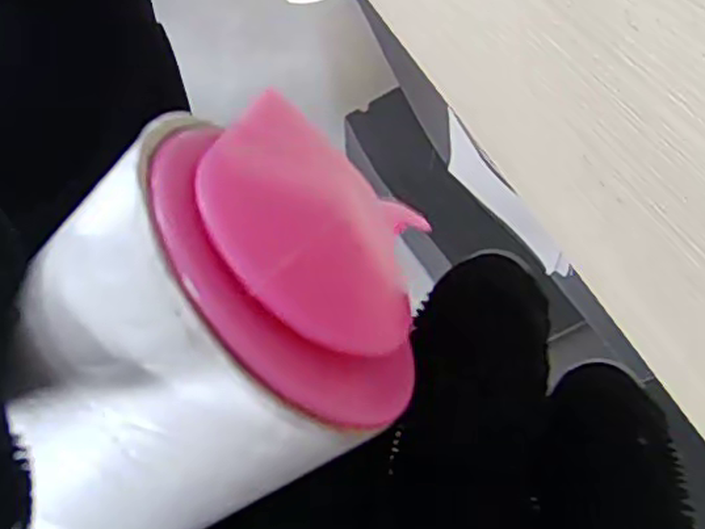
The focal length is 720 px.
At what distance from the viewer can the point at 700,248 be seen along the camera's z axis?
36.9cm

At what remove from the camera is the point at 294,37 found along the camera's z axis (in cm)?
86.4

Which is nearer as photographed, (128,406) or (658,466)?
(128,406)

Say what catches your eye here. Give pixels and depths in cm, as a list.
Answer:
- pink end cap [290, 261]: 8.8 cm
- white roll [135, 380]: 8.5 cm

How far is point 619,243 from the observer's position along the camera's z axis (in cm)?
44.9

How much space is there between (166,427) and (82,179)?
0.100 meters

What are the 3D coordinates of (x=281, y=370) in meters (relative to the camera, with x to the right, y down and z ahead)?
(-0.008, 0.012, 0.083)

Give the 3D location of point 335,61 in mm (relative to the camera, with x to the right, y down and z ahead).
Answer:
(-26, -227, 854)

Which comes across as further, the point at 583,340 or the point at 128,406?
the point at 583,340

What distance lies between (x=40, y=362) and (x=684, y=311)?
0.384m

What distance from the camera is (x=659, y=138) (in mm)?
361

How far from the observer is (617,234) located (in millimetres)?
444

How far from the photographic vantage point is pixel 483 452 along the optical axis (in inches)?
4.42

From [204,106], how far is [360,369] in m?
0.791

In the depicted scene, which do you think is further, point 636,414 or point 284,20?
point 284,20

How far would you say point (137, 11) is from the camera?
0.180 m

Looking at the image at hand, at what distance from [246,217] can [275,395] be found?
2.2 centimetres

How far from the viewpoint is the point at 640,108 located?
0.367 metres
